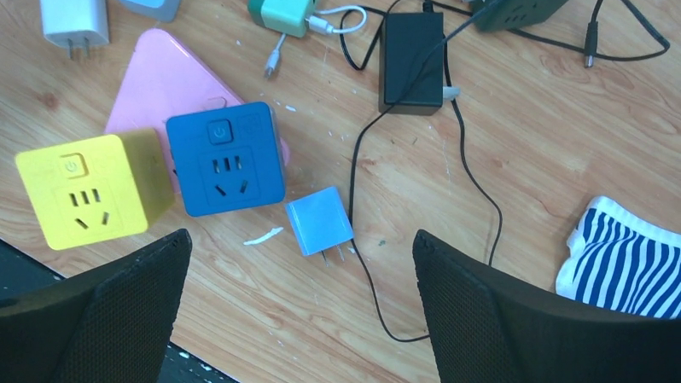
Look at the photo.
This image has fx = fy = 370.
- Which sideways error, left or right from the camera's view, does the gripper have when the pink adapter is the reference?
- Right.
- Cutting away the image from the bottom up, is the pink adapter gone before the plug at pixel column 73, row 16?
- Yes.
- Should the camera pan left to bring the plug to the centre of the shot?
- Yes.
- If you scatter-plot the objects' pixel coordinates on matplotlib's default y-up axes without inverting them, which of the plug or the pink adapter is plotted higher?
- The pink adapter.
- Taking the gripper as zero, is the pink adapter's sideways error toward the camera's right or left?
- Left.
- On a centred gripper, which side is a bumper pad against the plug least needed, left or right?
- Right.
